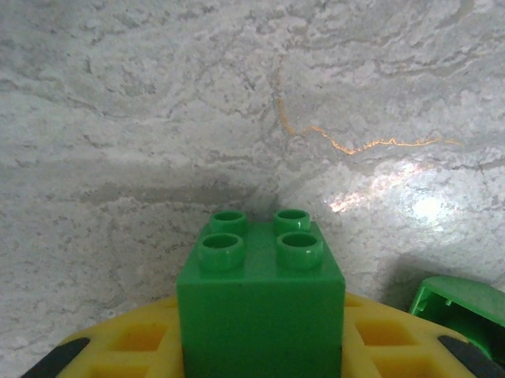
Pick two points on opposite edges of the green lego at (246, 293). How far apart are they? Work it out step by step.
Physical span: about 3.2 cm
Edge pixels: (177, 293), (344, 293)
Span in pixels = 344 - 177 = 167 px
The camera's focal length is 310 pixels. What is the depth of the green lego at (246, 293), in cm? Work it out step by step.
Distance from the camera = focal length * physical span / span in pixels = 310 * 3.2 / 167 = 5.9 cm
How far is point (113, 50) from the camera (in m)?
0.075
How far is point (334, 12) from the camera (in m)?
0.077
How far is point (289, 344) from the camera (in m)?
0.060
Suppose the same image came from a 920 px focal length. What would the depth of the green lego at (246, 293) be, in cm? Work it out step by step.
Distance from the camera = focal length * physical span / span in pixels = 920 * 3.2 / 167 = 17.6 cm
